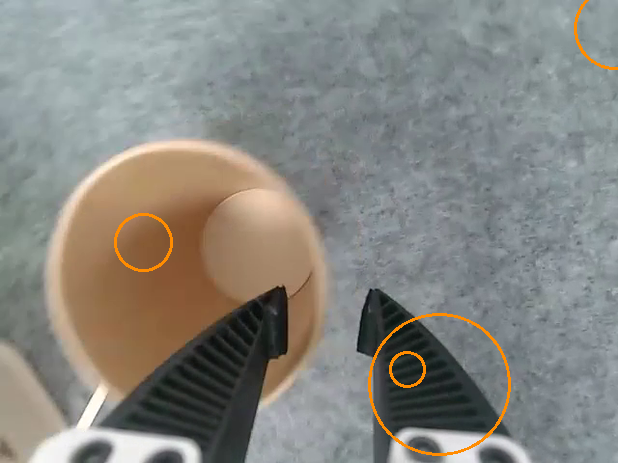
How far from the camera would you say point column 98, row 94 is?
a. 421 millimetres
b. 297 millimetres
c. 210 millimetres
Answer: c. 210 millimetres
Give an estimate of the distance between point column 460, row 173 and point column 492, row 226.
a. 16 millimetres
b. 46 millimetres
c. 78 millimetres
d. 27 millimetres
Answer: d. 27 millimetres
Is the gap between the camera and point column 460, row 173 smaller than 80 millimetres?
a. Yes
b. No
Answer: b. No
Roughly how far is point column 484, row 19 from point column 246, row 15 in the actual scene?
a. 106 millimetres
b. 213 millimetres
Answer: a. 106 millimetres
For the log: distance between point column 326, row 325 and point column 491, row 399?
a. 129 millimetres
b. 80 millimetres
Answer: b. 80 millimetres
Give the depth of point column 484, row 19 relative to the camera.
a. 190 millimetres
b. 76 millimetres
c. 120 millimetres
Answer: a. 190 millimetres
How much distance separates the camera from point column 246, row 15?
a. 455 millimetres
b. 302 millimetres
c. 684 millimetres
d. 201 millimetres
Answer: d. 201 millimetres
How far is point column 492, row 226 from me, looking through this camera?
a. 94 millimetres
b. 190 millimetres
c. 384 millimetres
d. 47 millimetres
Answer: b. 190 millimetres
